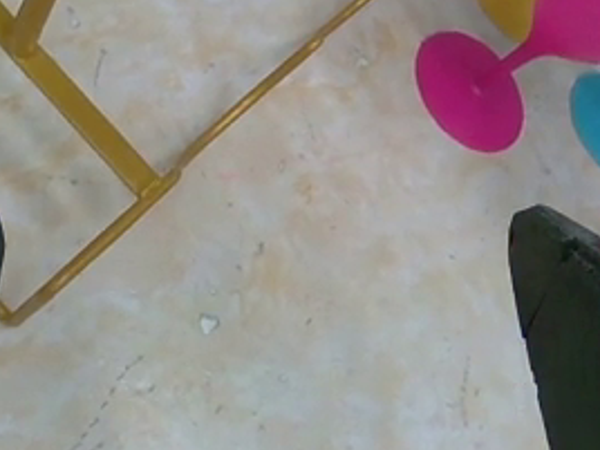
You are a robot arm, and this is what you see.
camera to the point at (249, 350) distance pls
Report lengths in millimetres.
Approximately 367 millimeters
how far away is the point at (258, 305) from the camera in this shot
Report lengths in millimetres.
Approximately 376 millimeters
the depth at the point at (540, 350)? Report lengths in millimetres.
Approximately 139 millimeters
distance from the point at (249, 350) to the point at (258, 305)? Report lengths in millimetres.
Approximately 20 millimeters
what is distance of the point at (547, 401) to the camera
Report lengths in millimetres.
Approximately 136 millimeters
Tell me how far into the scene the point at (486, 216) sits, measured from the camera. Report lengths in millimetres.
Approximately 461 millimeters
How far is the point at (325, 298) from me, looking through this camera? Report lengths in millimetres.
Approximately 395 millimeters
